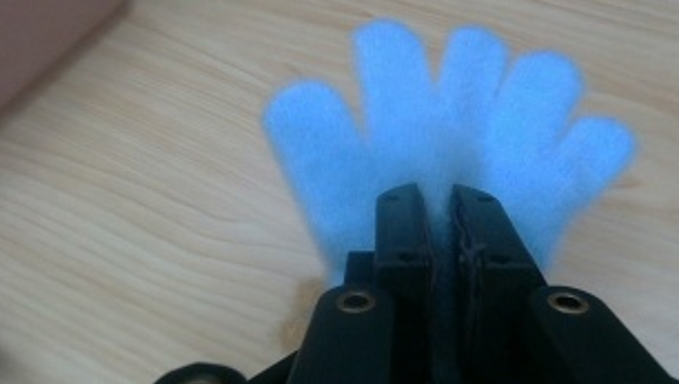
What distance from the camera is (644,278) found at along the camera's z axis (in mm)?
185

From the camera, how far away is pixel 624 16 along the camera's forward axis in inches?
10.64

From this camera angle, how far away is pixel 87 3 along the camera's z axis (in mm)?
294

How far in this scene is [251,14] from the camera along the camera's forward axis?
0.306m

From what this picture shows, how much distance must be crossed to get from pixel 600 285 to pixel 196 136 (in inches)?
7.98

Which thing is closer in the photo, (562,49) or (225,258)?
(225,258)

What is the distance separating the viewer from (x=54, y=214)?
0.239m

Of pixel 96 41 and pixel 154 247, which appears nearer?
pixel 154 247

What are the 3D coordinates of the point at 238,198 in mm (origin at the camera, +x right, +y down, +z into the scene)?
(-46, 3, 231)

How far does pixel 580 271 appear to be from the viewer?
0.190 metres

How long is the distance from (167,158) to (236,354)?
109 mm

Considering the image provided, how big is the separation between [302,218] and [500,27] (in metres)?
0.165

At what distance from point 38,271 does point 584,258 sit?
9.27 inches

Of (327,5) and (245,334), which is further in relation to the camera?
(327,5)

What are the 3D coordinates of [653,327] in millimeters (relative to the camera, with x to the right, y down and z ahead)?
(121, 52, 174)

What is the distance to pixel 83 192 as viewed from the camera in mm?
244

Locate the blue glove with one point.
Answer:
[449,129]

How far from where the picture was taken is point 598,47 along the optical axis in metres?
0.259
